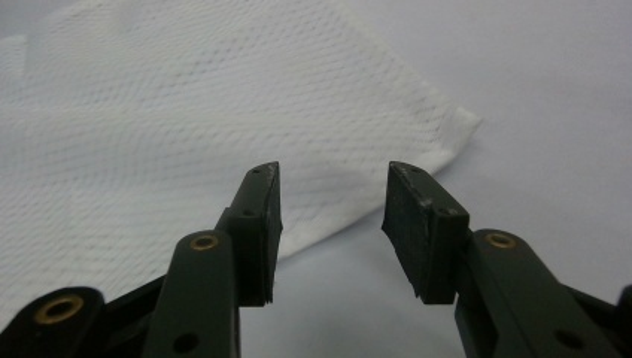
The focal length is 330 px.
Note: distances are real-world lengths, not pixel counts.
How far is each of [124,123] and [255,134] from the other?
3.36 inches

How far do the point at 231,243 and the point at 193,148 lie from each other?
119 millimetres

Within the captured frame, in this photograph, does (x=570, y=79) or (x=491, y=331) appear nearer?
(x=491, y=331)

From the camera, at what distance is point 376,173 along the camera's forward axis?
0.489ft

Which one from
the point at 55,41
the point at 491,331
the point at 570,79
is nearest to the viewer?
the point at 491,331

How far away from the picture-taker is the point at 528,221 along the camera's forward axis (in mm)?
128

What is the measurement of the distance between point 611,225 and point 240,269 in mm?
137

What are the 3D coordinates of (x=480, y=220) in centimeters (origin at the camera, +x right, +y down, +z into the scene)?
(6.8, 1.7, 13.2)

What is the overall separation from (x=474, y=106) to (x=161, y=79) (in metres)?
0.188

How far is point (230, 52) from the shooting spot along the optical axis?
8.20 inches

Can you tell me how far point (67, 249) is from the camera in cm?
16.9

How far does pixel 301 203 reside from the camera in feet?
0.498

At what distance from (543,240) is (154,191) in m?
0.182

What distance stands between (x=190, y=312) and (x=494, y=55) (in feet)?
0.583

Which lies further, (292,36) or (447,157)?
(292,36)

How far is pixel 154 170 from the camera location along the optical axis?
176 millimetres

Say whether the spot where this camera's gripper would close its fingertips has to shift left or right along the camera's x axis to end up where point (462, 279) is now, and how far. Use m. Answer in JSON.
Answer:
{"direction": "right", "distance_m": 0.025}

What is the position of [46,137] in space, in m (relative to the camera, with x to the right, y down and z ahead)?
(-0.169, -0.026, 0.202)

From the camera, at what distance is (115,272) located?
15.7cm

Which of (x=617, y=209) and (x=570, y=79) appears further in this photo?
(x=570, y=79)

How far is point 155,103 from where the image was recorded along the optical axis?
20.3 cm

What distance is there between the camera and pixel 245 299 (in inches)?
3.00

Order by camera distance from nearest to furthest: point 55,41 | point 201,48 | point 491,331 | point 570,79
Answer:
point 491,331
point 570,79
point 201,48
point 55,41

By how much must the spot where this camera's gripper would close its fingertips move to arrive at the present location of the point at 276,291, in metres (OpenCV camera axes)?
(-0.025, 0.042, 0.026)

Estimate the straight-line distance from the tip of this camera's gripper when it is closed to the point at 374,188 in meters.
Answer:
0.037

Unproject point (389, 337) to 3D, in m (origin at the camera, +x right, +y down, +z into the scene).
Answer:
(0.028, 0.060, 0.121)

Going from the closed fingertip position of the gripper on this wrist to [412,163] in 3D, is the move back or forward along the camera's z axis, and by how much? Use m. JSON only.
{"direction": "forward", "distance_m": 0.036}
